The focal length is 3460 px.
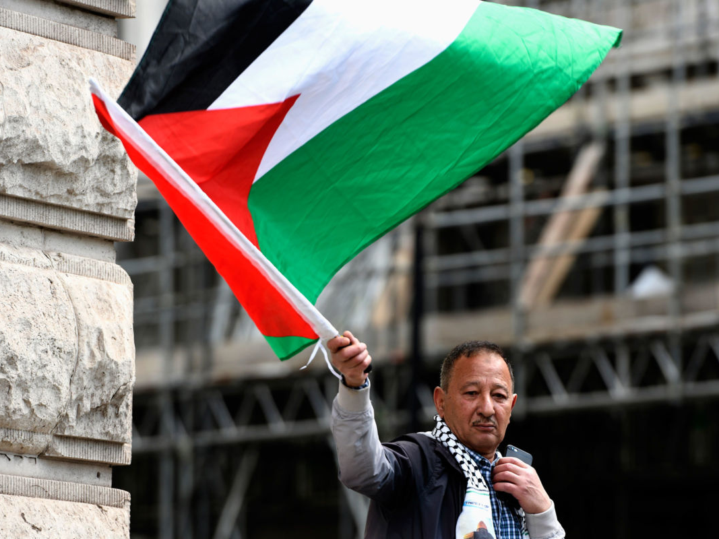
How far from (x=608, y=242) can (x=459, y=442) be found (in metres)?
28.7

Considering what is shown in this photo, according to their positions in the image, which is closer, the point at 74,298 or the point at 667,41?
the point at 74,298

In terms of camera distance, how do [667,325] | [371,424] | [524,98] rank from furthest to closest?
1. [667,325]
2. [524,98]
3. [371,424]

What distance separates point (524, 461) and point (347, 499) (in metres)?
30.9

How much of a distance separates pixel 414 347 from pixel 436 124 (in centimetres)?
2233

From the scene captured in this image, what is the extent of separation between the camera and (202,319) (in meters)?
40.2

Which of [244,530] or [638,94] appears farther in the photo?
[244,530]

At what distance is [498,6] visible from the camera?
9866 mm

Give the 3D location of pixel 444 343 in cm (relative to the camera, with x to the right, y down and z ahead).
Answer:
(90, 78, 3662)

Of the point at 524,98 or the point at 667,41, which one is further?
the point at 667,41

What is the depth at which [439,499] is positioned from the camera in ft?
26.4

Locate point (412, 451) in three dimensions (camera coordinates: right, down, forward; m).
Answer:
(0.13, 0.43, 8.16)

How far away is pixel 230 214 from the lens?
8688 mm

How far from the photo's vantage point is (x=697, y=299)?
33522 mm

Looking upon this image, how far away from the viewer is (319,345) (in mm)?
8016

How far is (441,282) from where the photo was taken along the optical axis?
4093 centimetres

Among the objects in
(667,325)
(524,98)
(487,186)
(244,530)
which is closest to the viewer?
(524,98)

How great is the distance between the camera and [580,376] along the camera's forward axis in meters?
35.3

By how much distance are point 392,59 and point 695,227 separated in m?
31.2

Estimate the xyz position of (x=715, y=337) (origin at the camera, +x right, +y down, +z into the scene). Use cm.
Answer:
(337, 64, 3268)

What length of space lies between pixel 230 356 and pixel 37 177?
30.0 m

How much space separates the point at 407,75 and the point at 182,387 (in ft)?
98.6

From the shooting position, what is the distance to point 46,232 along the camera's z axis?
8901 millimetres
